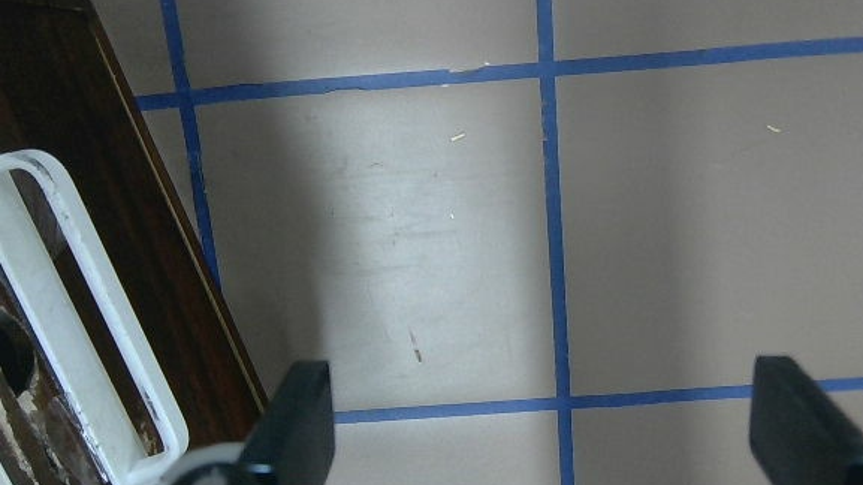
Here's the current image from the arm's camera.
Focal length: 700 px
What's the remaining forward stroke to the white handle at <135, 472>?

around 14.7 centimeters

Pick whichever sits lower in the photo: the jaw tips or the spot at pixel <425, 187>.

the jaw tips

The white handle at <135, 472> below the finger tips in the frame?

yes

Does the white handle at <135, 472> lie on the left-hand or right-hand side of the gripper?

left

